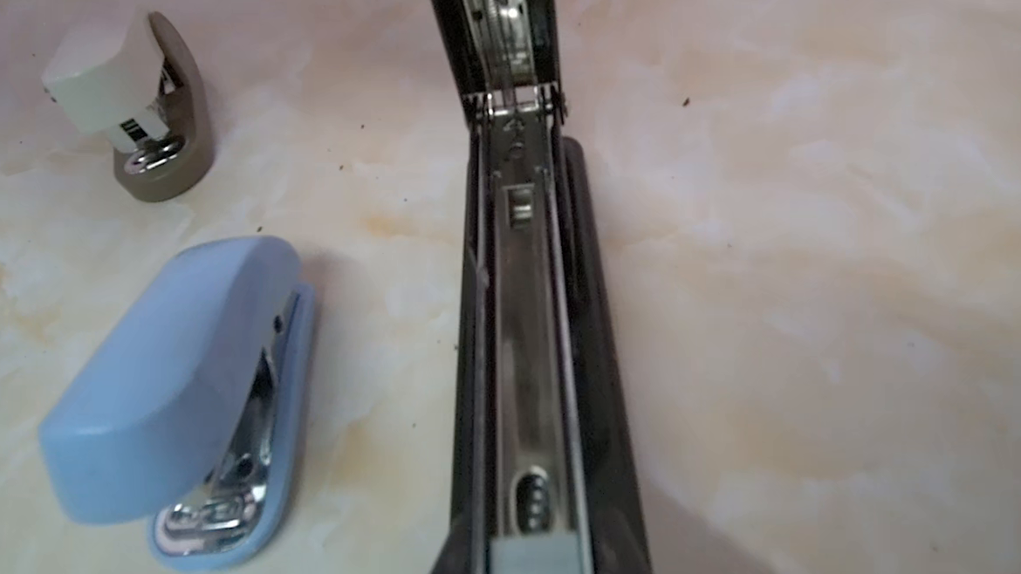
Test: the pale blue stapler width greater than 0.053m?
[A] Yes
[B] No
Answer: B
